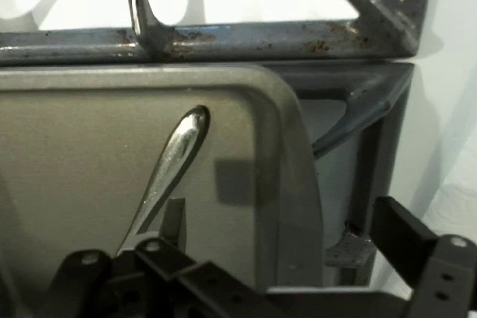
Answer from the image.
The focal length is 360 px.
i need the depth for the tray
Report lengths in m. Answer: The camera depth at the tray is 0.211m.
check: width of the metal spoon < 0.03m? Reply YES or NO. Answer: YES
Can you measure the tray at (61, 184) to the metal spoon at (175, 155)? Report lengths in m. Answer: Straight-line distance, the tray to the metal spoon: 0.076m.
